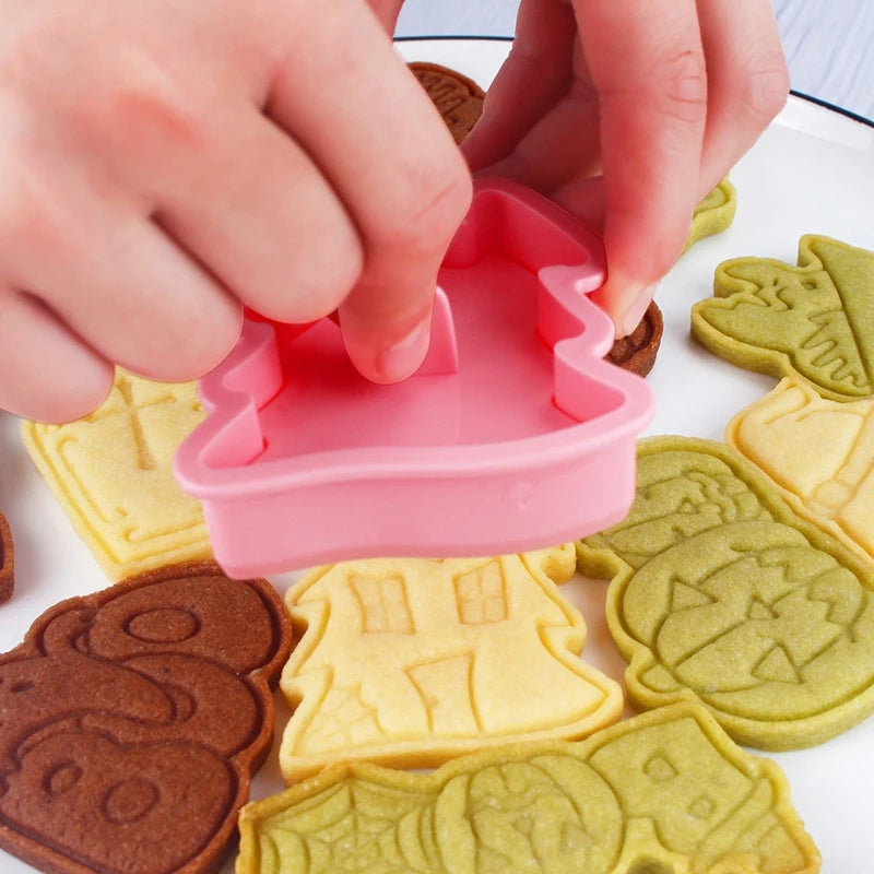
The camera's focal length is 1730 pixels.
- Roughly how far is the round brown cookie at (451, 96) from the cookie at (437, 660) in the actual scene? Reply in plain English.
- roughly 16.5 cm
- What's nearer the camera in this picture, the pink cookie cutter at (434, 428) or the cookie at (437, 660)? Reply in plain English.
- The pink cookie cutter is closer to the camera.
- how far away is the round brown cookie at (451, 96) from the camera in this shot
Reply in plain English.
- Maybe 38.5 cm.
